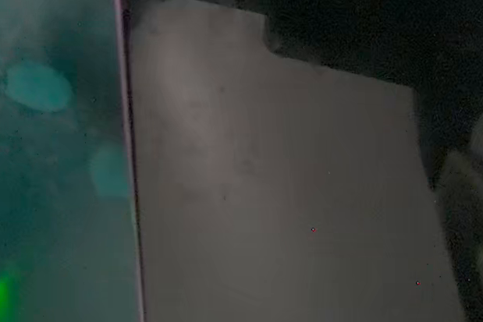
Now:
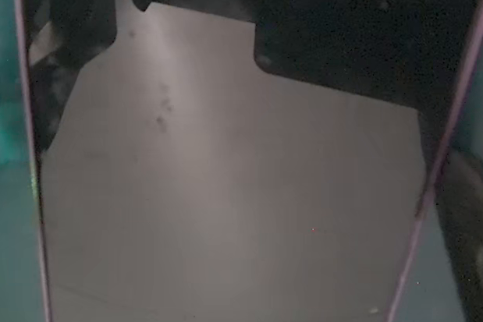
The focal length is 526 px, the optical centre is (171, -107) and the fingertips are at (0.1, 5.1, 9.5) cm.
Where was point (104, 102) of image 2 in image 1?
[197, 149]
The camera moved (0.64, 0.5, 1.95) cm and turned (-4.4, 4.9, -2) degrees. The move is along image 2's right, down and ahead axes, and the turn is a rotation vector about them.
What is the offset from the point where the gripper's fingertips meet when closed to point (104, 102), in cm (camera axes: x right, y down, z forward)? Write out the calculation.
In image 1: (197, 149)
Lens distortion: small
Without the rotation = (197, 149) rotated by (4.4, -4.9, 2) degrees = (144, 101)
Disparity in x = 144 − 104 = 40 px
Pixels from centre = 144 − 171 = -27 px
Depth = (focal length × move right − pixels from centre × move ahead) ÷ disparity = (526 × 0.64 − (-27) × 1.95) ÷ 40 = (336.64 − (-52.65)) ÷ 40 = 389.29 ÷ 40 = 9.7 cm
Right of the camera ≈ -1.2 cm
Down from the camera ≈ 3.6 cm
Offset = (right, down, depth) − fingertips = (-1.2, 3.6, 9.7) − (0.1, 5.1, 9.5) = (-1.3, -1.5, 0.2) cm
Is that point where the fingertips would close? maybe
